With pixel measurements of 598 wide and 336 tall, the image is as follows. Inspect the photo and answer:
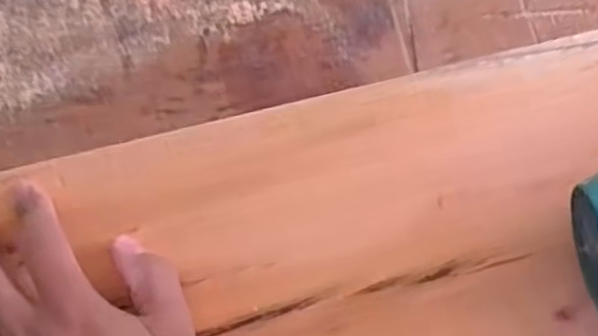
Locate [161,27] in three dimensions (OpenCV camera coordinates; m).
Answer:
(-0.078, -0.080, 0.452)

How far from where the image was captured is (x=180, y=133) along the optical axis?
0.442m

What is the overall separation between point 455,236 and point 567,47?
0.395ft

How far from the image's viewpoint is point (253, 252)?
42.0 cm

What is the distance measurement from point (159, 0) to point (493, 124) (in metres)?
0.205

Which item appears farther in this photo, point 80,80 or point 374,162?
point 80,80

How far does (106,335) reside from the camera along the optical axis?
384 mm

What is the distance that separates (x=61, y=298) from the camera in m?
0.396

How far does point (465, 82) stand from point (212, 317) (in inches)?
7.51

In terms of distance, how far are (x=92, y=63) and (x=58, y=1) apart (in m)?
0.041

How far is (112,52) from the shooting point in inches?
17.98

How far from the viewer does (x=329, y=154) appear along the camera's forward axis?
41.4 cm

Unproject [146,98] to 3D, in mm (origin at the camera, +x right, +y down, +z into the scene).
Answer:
(-88, -39, 451)

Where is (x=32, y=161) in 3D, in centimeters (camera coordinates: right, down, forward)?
(-15.6, -0.3, 45.9)

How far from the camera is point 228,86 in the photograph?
44.5 cm

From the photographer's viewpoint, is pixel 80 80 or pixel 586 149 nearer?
pixel 586 149

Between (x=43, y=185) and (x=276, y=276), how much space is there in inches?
5.49

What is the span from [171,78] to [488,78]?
7.16 inches

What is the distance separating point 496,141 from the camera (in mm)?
406

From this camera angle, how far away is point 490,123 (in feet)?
1.332
